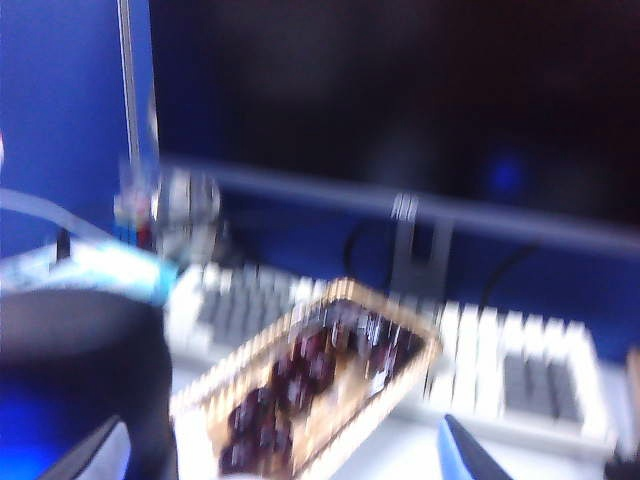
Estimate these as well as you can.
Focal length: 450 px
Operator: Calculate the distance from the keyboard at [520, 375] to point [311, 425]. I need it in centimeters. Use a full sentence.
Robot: The Euclidean distance from the keyboard at [520, 375] to point [311, 425] measures 19.6 centimetres.
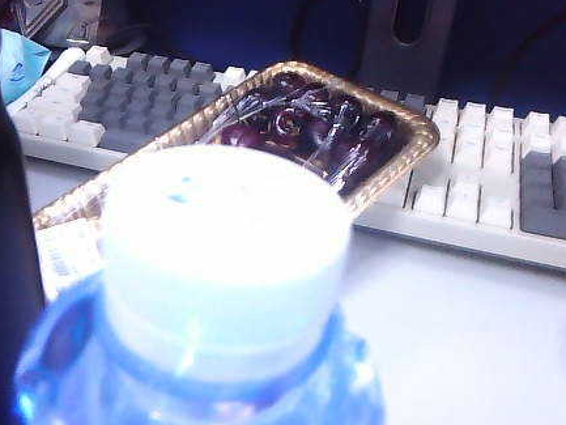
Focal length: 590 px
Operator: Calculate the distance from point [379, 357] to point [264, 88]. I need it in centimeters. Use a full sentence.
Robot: The Euclidean distance from point [379, 357] to point [264, 88] measures 19.7 centimetres.
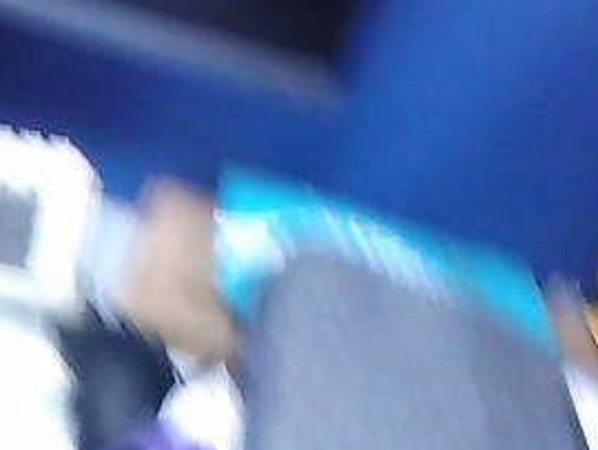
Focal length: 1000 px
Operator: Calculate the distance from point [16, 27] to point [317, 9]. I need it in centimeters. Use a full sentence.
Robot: The Euclidean distance from point [16, 27] to point [317, 9] measures 23.6 centimetres.
